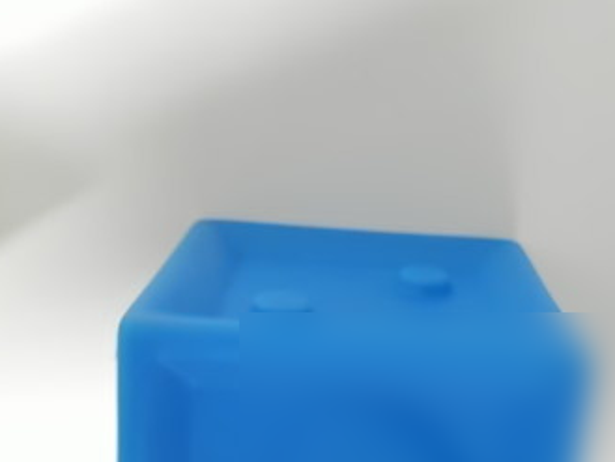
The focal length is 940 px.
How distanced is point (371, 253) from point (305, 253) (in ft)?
0.034

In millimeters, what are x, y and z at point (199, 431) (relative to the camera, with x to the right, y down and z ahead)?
(-13, 24, 112)

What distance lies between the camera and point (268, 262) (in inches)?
5.58

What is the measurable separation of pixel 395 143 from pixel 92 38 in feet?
0.164

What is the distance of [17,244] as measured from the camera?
0.525 ft

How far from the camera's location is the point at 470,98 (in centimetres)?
15.1

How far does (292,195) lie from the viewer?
0.511ft

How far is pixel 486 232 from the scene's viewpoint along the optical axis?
0.155 metres

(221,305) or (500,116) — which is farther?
(500,116)

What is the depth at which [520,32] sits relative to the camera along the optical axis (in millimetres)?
148

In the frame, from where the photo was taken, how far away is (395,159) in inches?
6.04

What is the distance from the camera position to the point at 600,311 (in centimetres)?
15.7

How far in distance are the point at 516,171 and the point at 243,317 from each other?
0.198ft

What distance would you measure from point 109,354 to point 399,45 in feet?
0.233

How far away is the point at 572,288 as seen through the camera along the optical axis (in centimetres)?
15.6

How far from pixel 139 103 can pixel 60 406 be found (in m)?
0.055

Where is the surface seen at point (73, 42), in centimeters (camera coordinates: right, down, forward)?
(-3.6, -2.9, 15.3)

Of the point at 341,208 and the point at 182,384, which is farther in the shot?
the point at 341,208

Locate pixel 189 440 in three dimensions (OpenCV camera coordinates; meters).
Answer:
(-0.014, 0.025, 0.112)

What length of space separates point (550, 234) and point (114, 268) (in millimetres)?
73
